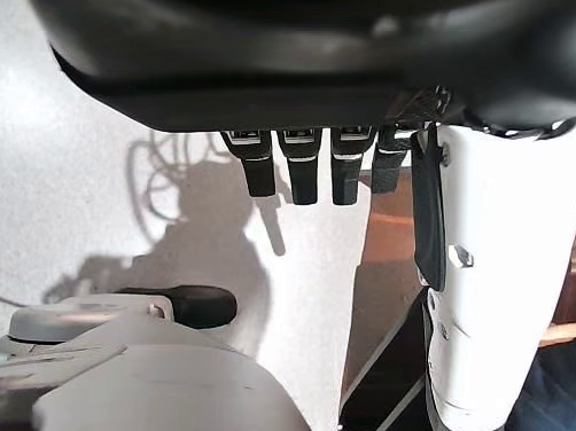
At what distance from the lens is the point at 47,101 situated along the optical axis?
47.0 centimetres

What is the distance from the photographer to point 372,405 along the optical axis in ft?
1.784

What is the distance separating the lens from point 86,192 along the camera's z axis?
49.2 centimetres

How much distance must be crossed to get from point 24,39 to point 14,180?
0.533ft

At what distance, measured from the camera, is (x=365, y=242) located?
58.1 cm

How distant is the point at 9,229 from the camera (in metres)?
0.479

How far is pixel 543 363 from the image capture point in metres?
0.263

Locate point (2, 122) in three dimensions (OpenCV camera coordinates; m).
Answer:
(-0.329, -0.108, 0.463)

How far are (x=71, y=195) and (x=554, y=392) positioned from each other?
54.0 centimetres

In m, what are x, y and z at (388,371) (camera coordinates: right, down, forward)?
(0.143, 0.225, 0.514)

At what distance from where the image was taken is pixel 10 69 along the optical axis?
458 millimetres

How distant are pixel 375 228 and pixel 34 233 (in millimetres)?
458

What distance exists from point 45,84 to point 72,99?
0.102 feet

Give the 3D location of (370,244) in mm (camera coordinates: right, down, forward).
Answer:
(130, 47, 582)

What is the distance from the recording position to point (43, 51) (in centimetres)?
46.1

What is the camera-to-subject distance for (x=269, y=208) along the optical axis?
54.8 cm
